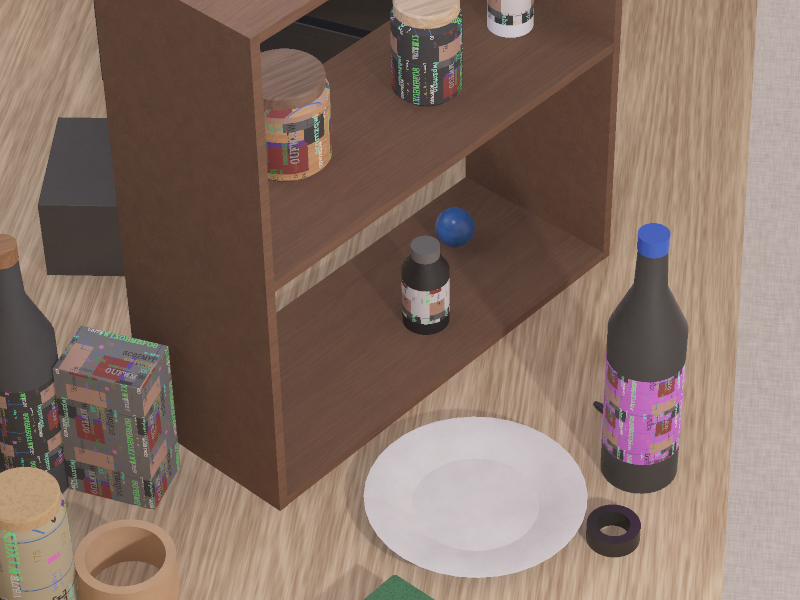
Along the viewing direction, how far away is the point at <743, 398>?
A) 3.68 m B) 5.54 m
A
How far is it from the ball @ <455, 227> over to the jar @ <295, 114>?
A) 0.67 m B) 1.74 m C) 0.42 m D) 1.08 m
C
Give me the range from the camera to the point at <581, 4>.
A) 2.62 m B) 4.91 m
A
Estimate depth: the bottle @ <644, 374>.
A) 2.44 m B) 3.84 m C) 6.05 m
A
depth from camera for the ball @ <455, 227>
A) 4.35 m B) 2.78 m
B
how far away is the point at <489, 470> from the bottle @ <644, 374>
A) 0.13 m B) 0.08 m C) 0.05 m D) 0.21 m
D
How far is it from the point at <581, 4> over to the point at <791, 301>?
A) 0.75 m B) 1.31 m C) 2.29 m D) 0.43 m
B
